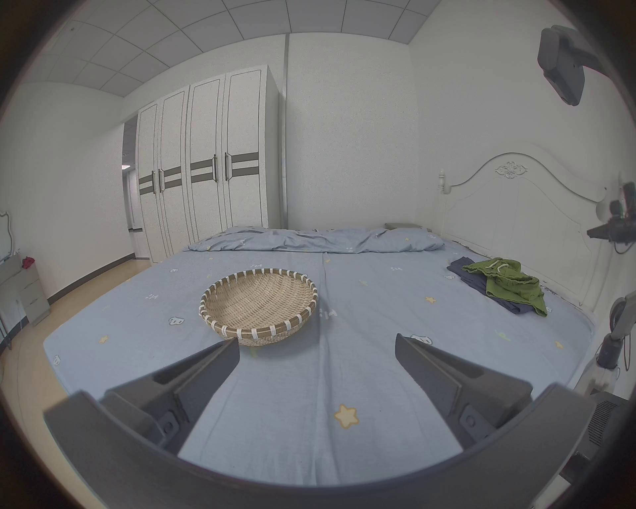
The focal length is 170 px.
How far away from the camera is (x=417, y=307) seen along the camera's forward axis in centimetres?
43.5

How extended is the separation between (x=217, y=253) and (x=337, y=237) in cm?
69.8

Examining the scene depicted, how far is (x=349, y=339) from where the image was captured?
338 millimetres

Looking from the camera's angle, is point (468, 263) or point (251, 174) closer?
point (468, 263)

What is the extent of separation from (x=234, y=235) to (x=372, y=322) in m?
1.007

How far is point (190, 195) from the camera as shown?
1.311m

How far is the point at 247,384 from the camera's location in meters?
0.231

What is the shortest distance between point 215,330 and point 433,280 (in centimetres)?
70.0

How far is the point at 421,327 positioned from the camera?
1.164ft

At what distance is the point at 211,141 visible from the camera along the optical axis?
3.838ft

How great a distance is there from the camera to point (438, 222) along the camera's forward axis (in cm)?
135.6

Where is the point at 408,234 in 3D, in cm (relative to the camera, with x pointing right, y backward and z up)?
(57.6, -101.4, 13.3)

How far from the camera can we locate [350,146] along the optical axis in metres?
1.655

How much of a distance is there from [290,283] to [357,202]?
5.236 ft

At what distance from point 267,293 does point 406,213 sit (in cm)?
193.9

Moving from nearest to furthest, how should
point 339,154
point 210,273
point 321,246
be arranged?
point 210,273 → point 321,246 → point 339,154

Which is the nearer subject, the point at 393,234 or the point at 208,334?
the point at 208,334

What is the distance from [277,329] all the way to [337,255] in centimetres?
62.0

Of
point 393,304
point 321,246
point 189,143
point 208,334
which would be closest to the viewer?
point 208,334

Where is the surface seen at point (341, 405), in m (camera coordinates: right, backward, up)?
(0.035, -0.206, -0.226)

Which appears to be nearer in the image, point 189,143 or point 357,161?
point 189,143

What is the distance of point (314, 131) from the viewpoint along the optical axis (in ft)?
5.249

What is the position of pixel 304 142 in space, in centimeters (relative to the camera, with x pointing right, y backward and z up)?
(-13.6, -164.0, 120.4)
